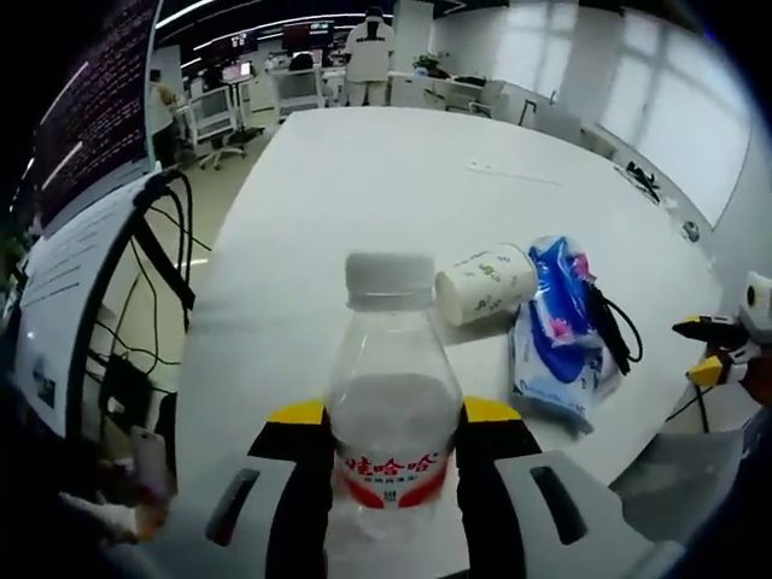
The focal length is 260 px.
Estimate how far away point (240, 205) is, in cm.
34.9
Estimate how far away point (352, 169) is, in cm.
43.1
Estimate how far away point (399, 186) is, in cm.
40.1
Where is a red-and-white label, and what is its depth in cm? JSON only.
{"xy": [387, 481], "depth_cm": 7.3}
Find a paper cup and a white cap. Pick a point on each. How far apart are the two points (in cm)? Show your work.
Paper cup: at (495, 280), depth ~ 21.0 cm
White cap: at (384, 282), depth ~ 7.4 cm
Gap in the image plane ~ 9.0 cm
Depth gap = 21.0 - 7.4 = 13.6 cm
Total distance = sqrt(gap in the image plane**2 + depth gap**2) = sqrt(9.0**2 + 13.6**2) = 16.3 cm
